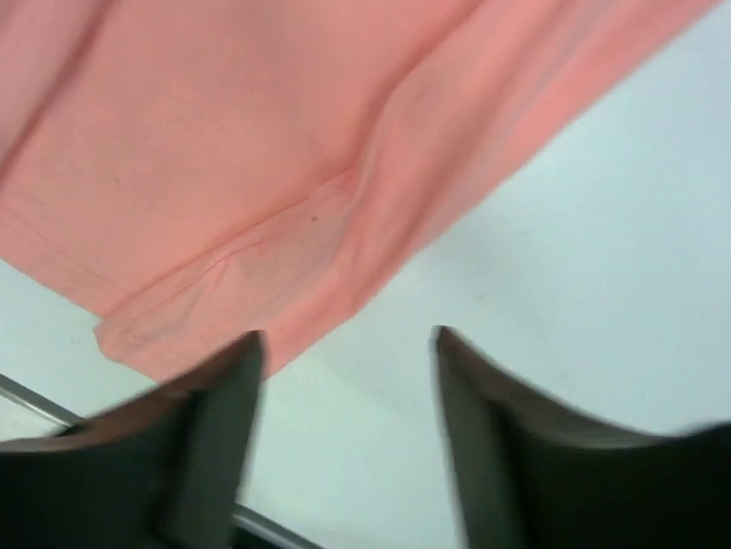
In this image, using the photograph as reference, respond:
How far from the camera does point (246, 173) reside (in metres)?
0.216

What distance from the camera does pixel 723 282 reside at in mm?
266

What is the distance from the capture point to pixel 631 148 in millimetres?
219

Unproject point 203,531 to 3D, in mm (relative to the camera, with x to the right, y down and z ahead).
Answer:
(-31, 50, 91)

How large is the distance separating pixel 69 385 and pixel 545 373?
294 mm

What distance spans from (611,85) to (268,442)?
28.7cm

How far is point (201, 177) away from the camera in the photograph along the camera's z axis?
0.706ft

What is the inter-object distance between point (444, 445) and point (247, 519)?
170 mm

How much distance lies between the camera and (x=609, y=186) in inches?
9.05

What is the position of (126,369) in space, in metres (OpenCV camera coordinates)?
(-0.142, 0.056, 0.280)

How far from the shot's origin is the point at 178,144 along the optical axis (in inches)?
8.14

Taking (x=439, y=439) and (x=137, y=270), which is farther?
(x=439, y=439)

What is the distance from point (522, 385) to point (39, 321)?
10.42 inches

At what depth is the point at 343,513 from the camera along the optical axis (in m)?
0.374

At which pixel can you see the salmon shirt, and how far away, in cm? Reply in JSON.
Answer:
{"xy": [220, 141], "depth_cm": 20.7}

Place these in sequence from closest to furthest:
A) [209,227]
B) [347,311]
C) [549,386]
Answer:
[209,227], [347,311], [549,386]

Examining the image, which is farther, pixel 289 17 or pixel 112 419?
pixel 289 17

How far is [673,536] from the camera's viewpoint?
0.038m
